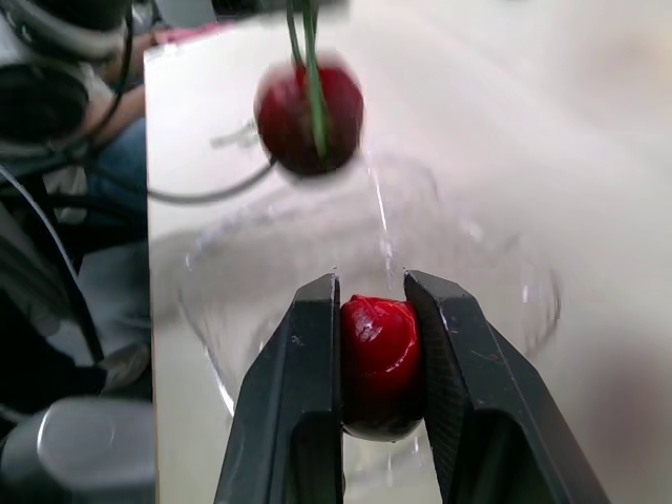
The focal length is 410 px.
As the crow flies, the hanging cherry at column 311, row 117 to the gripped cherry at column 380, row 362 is 0.055 metres.
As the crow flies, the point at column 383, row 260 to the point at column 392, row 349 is 0.215 metres.
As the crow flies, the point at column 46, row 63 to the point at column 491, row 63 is 0.398 metres.
